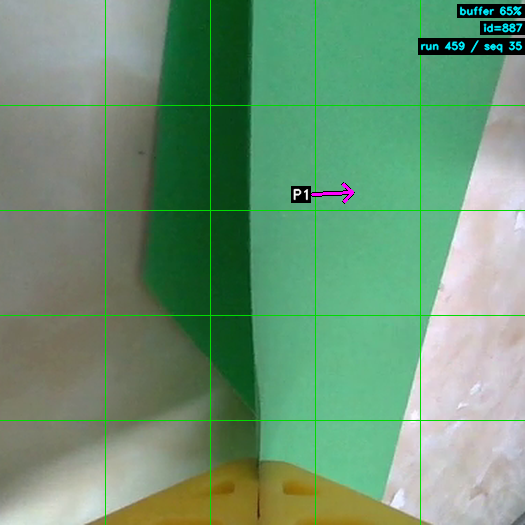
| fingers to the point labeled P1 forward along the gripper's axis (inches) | 1.9 |
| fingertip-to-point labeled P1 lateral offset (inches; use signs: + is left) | -0.8 |
